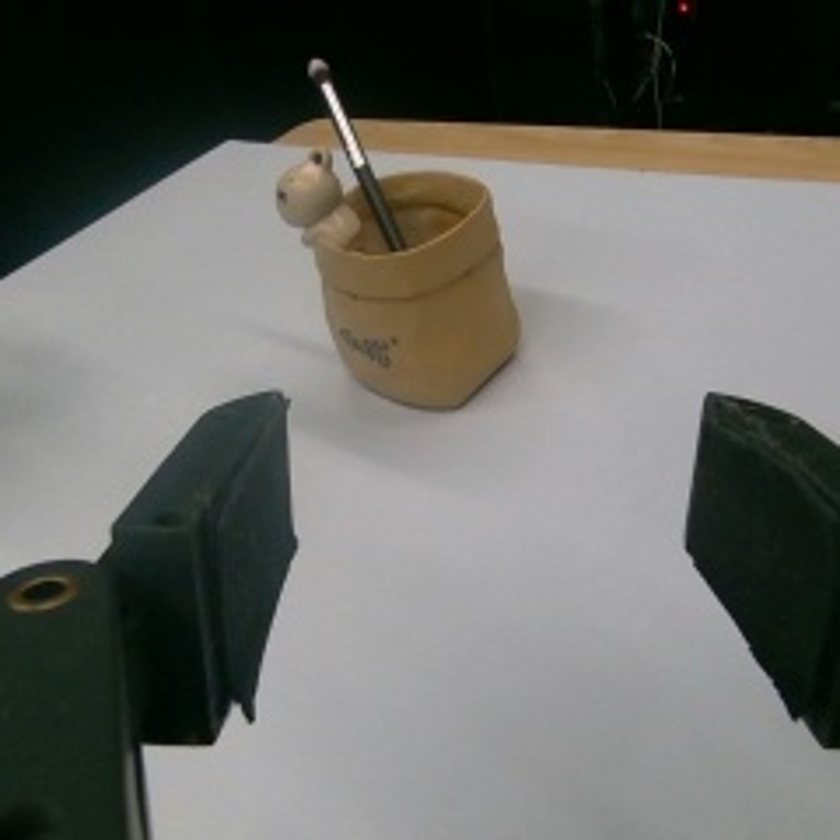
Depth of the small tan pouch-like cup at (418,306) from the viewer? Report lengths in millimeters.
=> I'd estimate 290 millimeters.
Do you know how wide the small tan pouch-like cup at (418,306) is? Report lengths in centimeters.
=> About 7.7 centimeters, judging by the image.
